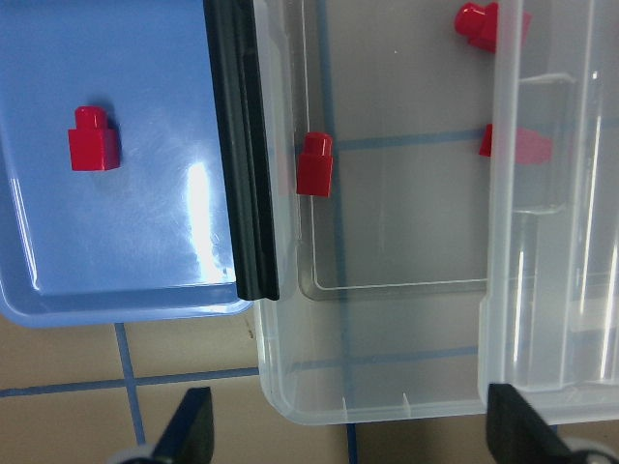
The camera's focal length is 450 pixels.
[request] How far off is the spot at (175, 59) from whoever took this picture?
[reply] It's 41.7 centimetres away.
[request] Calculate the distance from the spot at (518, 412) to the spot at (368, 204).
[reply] I get 34.1 centimetres.
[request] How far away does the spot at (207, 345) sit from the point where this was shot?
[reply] It's about 48.7 centimetres away.
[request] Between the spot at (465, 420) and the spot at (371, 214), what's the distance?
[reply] It's about 27.1 centimetres.
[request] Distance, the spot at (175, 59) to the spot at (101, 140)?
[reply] My estimate is 10.1 centimetres.
